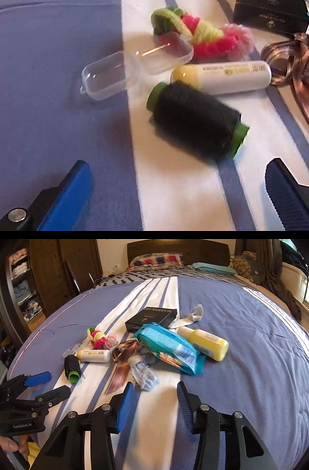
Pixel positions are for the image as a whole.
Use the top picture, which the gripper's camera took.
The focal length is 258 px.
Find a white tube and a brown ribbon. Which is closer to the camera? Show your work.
White tube: at (221, 76), depth ~ 15.4 cm
Brown ribbon: at (297, 72), depth ~ 17.4 cm
Depths: 15.4 < 17.4
Answer: white tube
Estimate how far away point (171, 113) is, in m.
0.128
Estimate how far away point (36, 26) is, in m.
0.192
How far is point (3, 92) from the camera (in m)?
0.143
